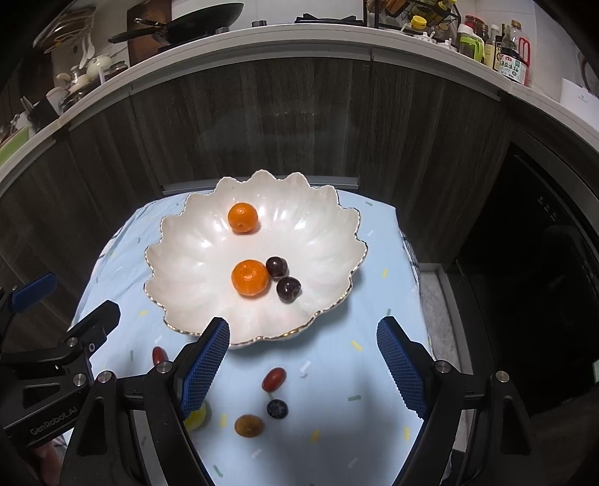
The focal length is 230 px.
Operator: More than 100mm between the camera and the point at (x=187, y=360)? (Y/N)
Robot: N.
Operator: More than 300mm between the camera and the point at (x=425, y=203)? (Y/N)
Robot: Y.
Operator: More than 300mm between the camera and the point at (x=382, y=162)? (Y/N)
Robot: Y.
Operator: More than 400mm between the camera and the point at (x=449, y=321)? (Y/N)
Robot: Y.
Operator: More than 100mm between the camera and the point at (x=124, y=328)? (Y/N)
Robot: Y.
